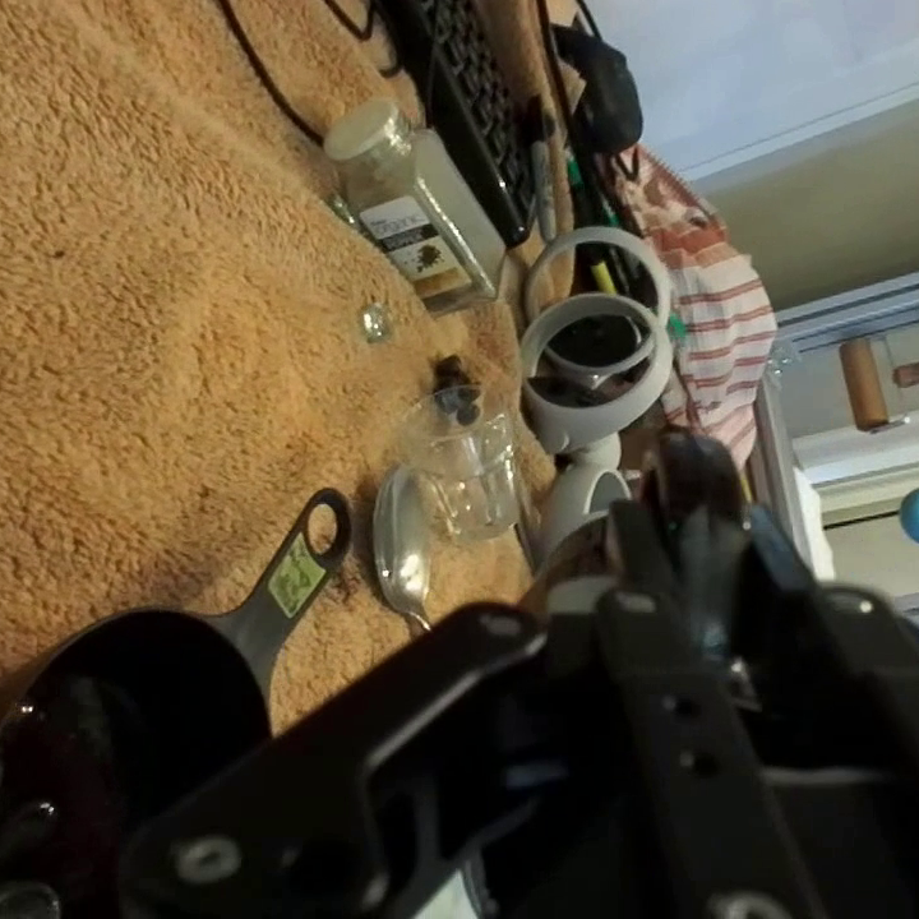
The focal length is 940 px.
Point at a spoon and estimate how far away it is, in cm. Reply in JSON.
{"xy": [401, 518], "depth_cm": 39.3}
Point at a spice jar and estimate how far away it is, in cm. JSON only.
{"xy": [407, 193], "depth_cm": 42.6}
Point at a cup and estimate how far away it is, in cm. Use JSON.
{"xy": [458, 423], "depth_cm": 45.5}
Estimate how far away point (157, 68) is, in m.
0.339
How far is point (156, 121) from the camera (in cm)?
32.4
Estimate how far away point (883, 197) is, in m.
3.890
